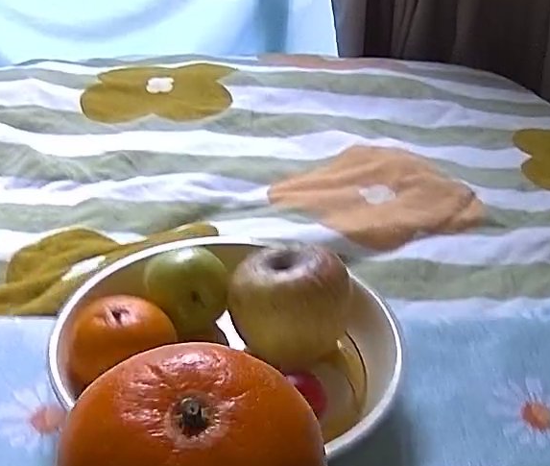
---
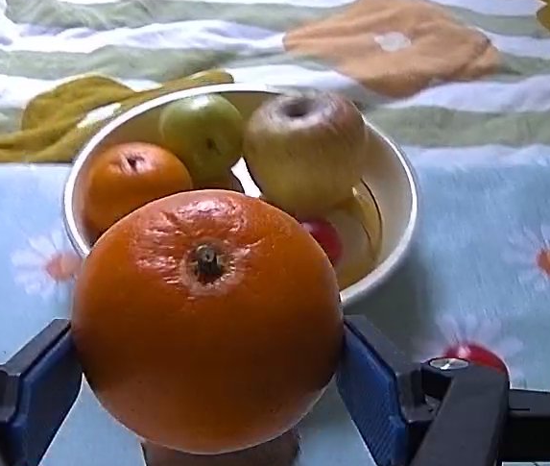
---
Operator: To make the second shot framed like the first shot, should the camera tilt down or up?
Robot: Up
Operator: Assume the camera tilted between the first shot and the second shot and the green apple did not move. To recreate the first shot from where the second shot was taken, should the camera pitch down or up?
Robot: Up
